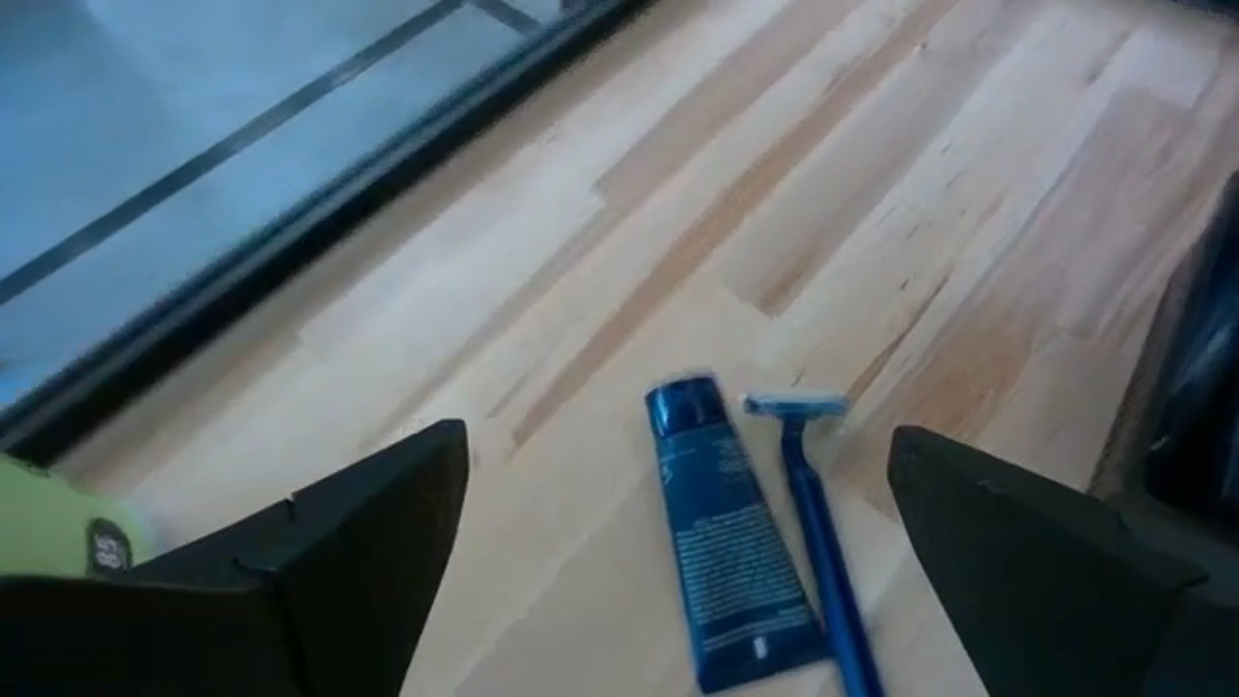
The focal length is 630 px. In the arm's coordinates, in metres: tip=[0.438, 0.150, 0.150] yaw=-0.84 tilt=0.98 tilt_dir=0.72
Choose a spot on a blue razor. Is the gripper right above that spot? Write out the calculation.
Blue razor: pixel (817, 523)
Going straight down, the gripper lands at: (648, 631)
Gap right in the image ~ 0.060 m
Gap up in the image ~ 0.034 m
Image right, in the arm's axes = (cos(yaw), sin(yaw)) = (cos(-0.84), sin(-0.84)) = (0.667, -0.745)
Image up, in the arm's axes = (-sin(yaw), cos(yaw)) = (0.745, 0.667)
Move = gap right * image right + gap up * image up = 0.060 * (0.667, -0.745) + 0.034 * (0.745, 0.667) = (0.065, -0.022) m
New position = tip + move = (0.438, 0.150) + (0.065, -0.022) = (0.503, 0.128) m
Distance to move = sqrt(0.065**2 + (-0.022)**2) = 0.069 m
Lined up (within 0.02 m)? 0.069 >= 0.02, so no
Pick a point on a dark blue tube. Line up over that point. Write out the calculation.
Dark blue tube: pixel (721, 543)
Going straight down, the gripper lands at: (648, 631)
Gap right in the image ~ 0.024 m
Gap up in the image ~ 0.024 m
Image right, in the arm's axes = (cos(yaw), sin(yaw)) = (cos(-0.84), sin(-0.84)) = (0.667, -0.745)
Image up, in the arm's axes = (-sin(yaw), cos(yaw)) = (0.745, 0.667)
Move = gap right * image right + gap up * image up = 0.024 * (0.667, -0.745) + 0.024 * (0.745, 0.667) = (0.034, -0.002) m
New position = tip + move = (0.438, 0.150) + (0.034, -0.002) = (0.472, 0.148) m
Distance to move = sqrt(0.034**2 + (-0.002)**2) = 0.034 m
Lined up to begin with (within 0.02 m)? 0.034 >= 0.02, so no
